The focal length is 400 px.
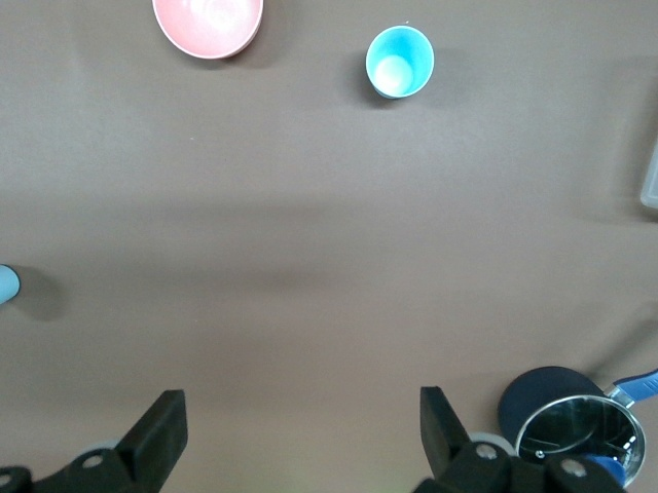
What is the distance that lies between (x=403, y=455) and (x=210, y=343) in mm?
368

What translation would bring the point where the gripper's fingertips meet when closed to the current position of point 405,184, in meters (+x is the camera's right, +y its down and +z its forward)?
(0.115, -0.149, 0.396)

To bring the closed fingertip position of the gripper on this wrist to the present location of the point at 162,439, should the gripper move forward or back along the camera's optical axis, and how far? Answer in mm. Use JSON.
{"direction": "back", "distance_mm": 36}

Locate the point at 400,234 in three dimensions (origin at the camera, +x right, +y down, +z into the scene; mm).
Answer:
(99, -19, 575)

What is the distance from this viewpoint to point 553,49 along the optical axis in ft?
1.675

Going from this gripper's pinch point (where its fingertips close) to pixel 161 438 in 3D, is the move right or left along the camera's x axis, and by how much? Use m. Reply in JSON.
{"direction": "left", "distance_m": 0.044}

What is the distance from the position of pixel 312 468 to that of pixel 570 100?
0.687m

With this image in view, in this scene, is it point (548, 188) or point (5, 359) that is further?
point (5, 359)

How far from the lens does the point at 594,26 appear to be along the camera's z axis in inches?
19.76

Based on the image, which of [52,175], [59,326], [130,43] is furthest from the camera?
[59,326]

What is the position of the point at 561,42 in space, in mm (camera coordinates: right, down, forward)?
(297, -265, 508)

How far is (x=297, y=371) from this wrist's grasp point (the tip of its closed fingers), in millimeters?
489

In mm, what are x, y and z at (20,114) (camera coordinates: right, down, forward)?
(-447, -192, 566)

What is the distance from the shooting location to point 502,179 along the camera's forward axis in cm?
55.0

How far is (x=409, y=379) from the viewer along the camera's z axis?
62.4 centimetres

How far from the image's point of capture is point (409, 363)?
24.33 inches

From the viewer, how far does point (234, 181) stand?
571mm

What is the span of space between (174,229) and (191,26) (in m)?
0.277

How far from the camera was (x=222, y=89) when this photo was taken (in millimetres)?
544

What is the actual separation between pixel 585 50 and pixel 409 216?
1.007ft

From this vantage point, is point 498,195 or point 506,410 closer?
point 498,195

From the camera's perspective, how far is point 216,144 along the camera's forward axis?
56.1 cm

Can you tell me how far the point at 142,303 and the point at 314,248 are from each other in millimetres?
286

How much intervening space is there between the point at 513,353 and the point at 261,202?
444 millimetres

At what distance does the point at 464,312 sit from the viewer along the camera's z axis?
59.6cm

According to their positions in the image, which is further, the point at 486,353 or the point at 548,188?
the point at 486,353

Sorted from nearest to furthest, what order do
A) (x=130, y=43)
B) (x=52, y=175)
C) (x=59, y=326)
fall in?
(x=130, y=43) → (x=52, y=175) → (x=59, y=326)
